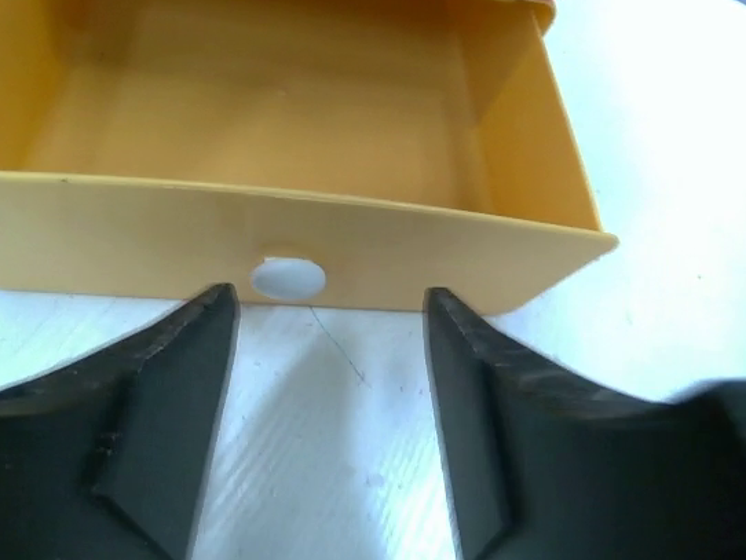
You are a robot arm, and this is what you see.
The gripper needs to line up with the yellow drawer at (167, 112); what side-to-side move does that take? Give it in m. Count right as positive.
-0.068
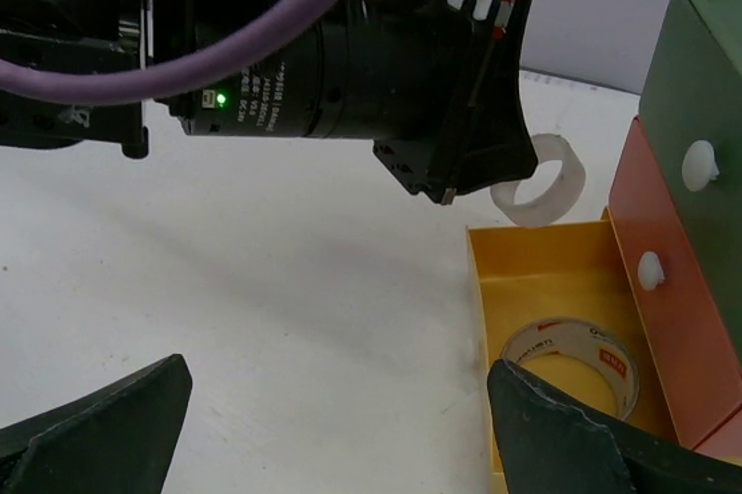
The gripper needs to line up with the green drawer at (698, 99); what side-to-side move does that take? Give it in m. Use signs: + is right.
0.158
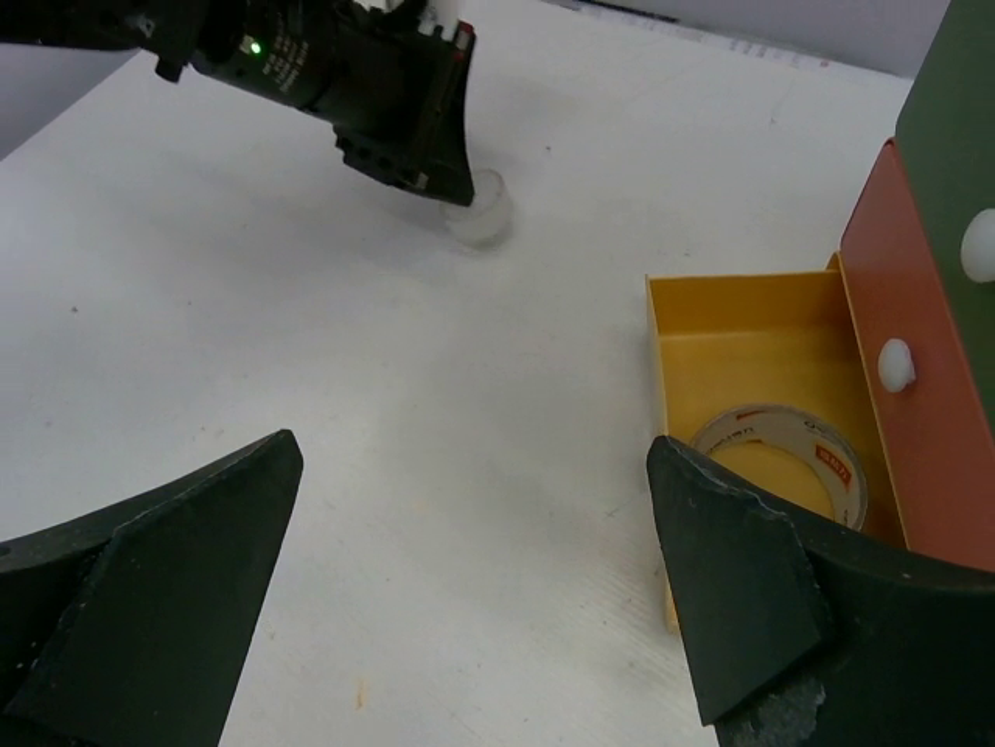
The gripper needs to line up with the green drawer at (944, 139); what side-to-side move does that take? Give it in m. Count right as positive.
0.163
